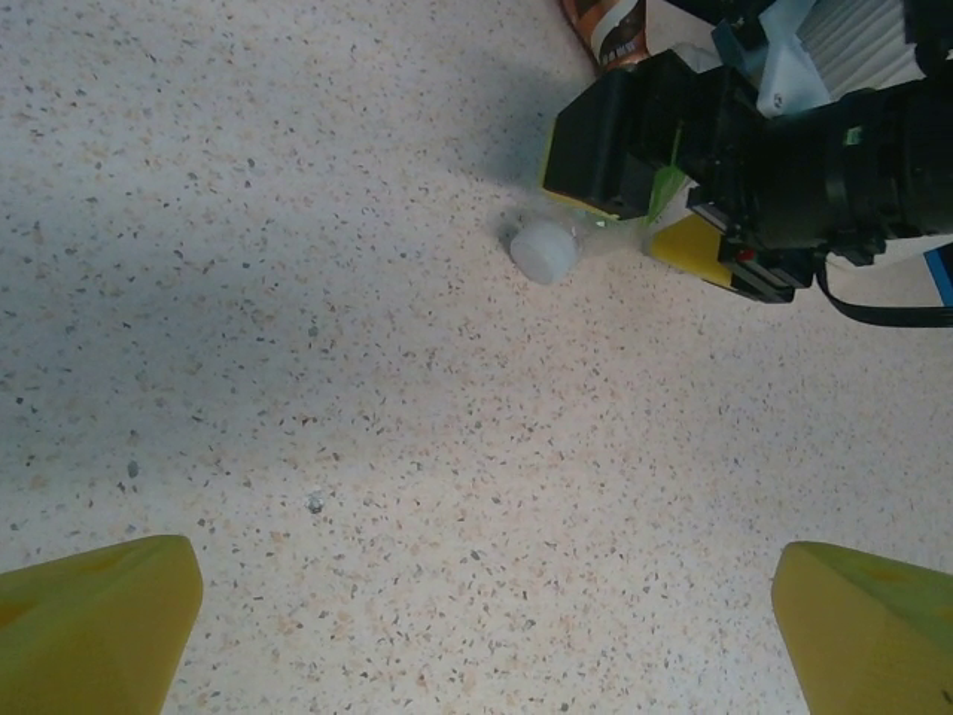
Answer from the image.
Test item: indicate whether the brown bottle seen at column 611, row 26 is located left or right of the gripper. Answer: Right
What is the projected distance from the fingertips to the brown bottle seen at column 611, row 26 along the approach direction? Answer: 38.1 cm
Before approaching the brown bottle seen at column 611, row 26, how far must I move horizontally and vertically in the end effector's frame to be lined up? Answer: Right by 8.3 cm; up by 9.5 cm
